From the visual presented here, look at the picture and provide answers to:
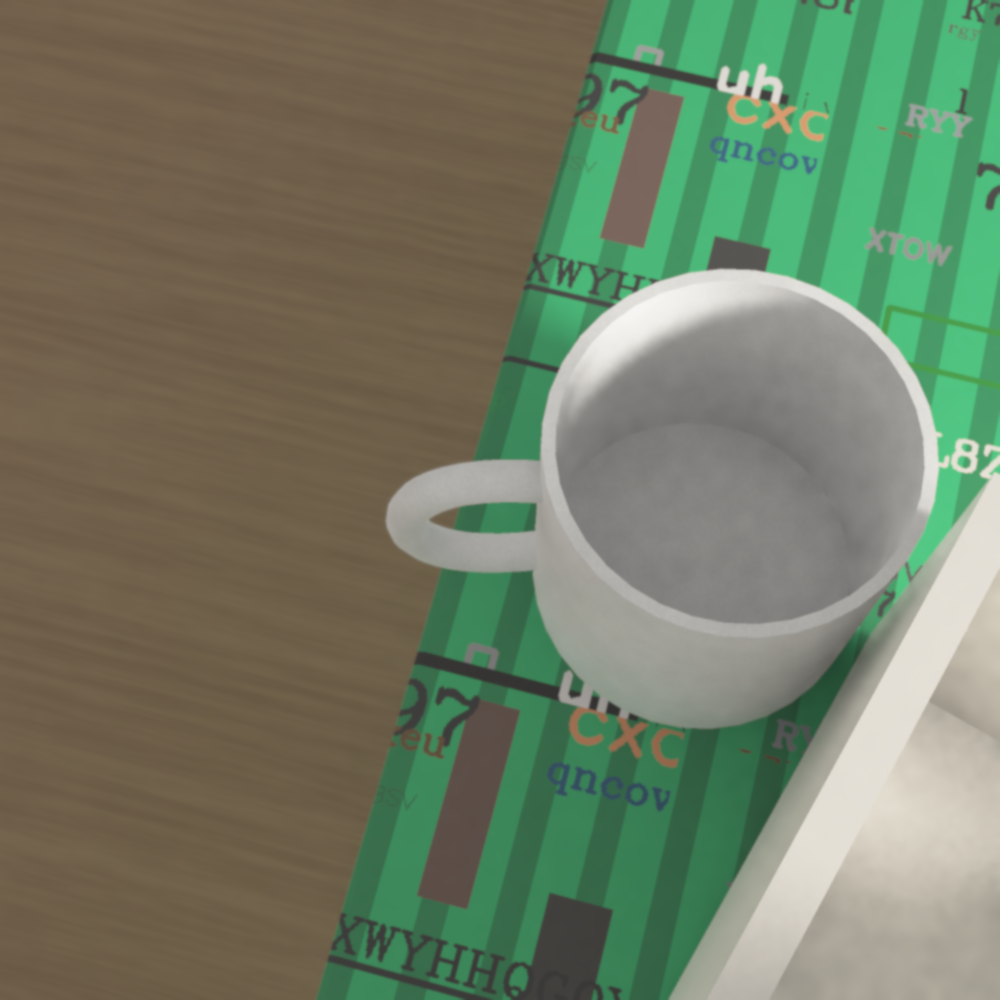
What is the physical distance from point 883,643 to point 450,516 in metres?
0.800

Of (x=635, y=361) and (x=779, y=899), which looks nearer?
(x=779, y=899)

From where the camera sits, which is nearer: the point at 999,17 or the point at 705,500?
the point at 705,500

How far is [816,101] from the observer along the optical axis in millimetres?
514

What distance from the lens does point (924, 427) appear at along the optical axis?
1.252 ft

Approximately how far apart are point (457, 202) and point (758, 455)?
2.689 ft

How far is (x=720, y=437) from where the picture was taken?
0.472 metres

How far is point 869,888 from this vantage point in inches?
16.95

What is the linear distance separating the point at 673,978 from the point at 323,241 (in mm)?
891

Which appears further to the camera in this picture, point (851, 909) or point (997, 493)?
point (851, 909)

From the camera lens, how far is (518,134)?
4.190 feet

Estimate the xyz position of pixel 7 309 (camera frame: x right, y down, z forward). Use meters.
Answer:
(-0.352, -0.136, 1.226)

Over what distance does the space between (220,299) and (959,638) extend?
959 millimetres

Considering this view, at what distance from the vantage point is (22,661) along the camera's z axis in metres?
1.138

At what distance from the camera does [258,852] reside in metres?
1.095

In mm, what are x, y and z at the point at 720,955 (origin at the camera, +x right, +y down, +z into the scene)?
(43, 89, 336)

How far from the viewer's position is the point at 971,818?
0.437 metres
